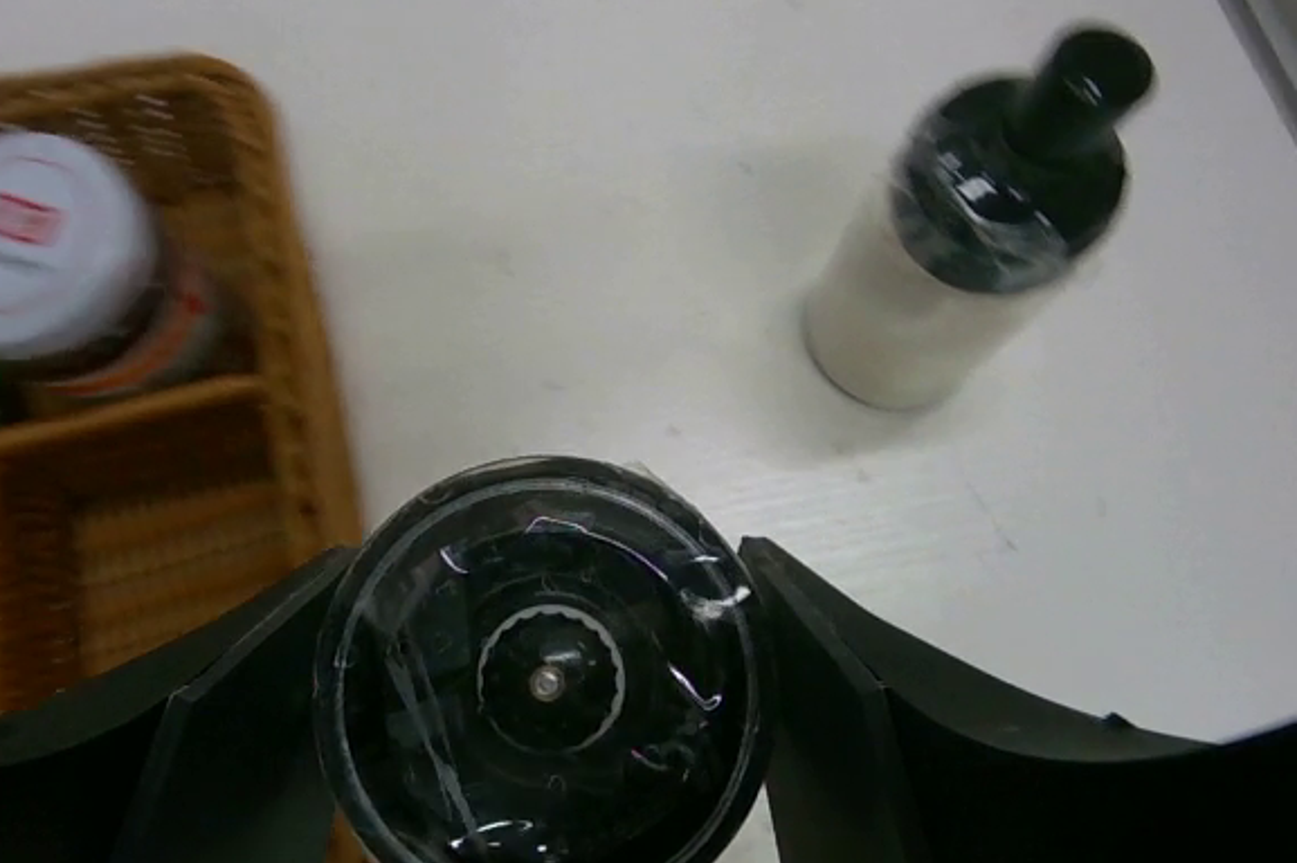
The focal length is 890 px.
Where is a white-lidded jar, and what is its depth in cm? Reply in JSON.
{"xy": [25, 250], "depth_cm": 22.2}
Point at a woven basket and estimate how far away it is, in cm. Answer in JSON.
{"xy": [41, 551], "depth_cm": 27.8}
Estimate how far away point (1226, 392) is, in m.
0.327
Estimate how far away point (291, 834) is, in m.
0.108
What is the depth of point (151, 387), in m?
0.263
